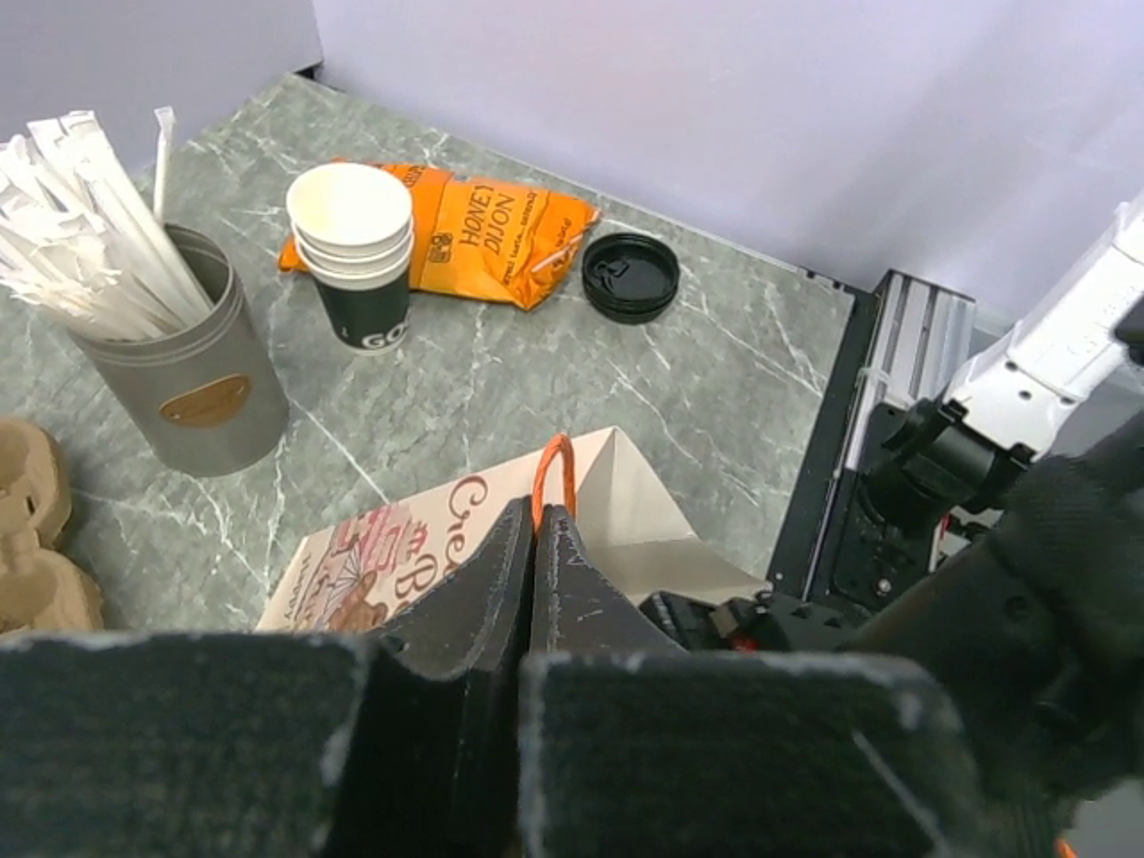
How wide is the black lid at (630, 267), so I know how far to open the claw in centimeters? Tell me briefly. Around 9.0 cm, I'd say.
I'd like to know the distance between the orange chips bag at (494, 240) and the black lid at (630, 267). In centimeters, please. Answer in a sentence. My estimate is 13.2 cm.
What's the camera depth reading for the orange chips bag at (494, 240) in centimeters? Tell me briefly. Around 66.1 cm.
